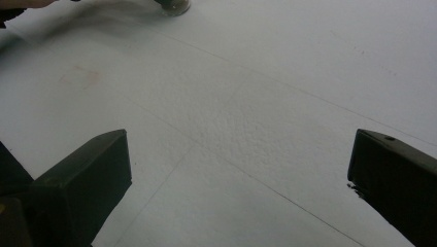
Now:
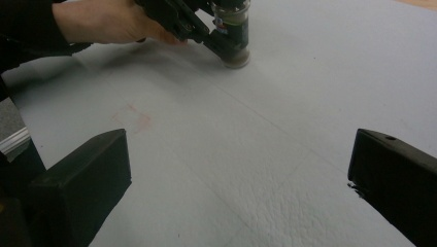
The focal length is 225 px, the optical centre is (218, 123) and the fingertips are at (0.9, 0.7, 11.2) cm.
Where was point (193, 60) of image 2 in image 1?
[135, 14]
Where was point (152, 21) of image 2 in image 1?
out of view
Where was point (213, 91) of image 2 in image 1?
[158, 38]
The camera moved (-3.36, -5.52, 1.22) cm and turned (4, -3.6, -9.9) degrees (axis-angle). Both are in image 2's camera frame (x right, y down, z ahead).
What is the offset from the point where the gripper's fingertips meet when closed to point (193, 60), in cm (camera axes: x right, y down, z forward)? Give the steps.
In image 1: (135, 14)
Lens distortion: small
With the camera's turn undone = (135, 14) rotated by (-4, 3.6, 9.9) degrees = (171, 24)
Shift in y = 24 - 60 = -36 px
Pixels from centre = 24 - 123 = -99 px
Depth = (focal length × move down - pixels from centre × move ahead) / shift = (225 × (-5.52) - (-99) × 1.22) / (-36) = (-1242 - (-120.78)) / (-36) = -1121.22 / (-36) = 31.1 cm
Right of the camera = (x - centre x) × depth / focal length = (193 - 218) × 31.1 / 225 = -3.5 cm
Down from the camera = (y - centre y) × depth / focal length = (60 - 123) × 31.1 / 225 = -8.7 cm
Offset = (right, down, depth) - fingertips = (-3.5, -8.7, 31.1) - (0.9, 0.7, 11.2) = (-4.4, -9.4, 19.9) cm
Between the fingers? no
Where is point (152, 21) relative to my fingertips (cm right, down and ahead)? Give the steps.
In image 1: out of view, so can't triangulate
Depth by eye ≈ 25.1 cm
Right of the camera = (x - centre x) × depth / focal length = (152 - 218) × 25.1 / 225 = -7.4 cm
Down from the camera = (y - centre y) × depth / focal length = (21 - 123) × 25.1 / 225 = -11.4 cm
Offset = (right, down, depth) - fingertips = (-7.4, -11.4, 25.1) - (0.9, 0.7, 11.2) = (-8.3, -12.1, 13.9) cm
Between the fingers? no
